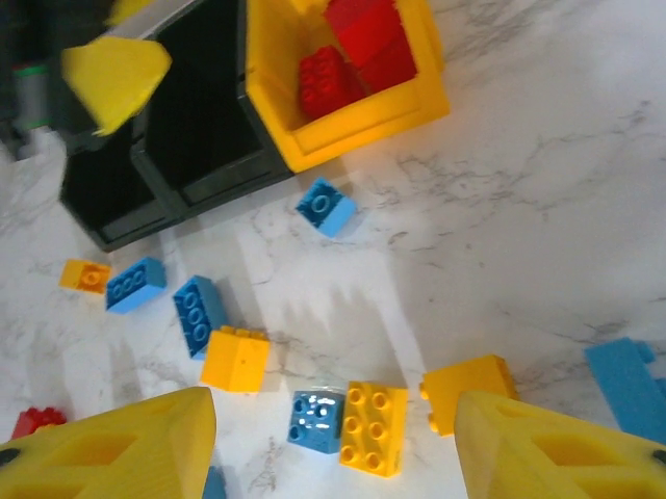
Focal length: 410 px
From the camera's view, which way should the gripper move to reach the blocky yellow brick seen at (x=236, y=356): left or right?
Left
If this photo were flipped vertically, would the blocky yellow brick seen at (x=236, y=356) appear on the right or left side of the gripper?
Left
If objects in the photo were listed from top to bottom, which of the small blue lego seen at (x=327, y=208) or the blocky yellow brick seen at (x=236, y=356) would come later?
The blocky yellow brick
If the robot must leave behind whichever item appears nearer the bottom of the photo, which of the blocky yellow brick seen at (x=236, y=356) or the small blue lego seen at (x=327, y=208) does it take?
The small blue lego
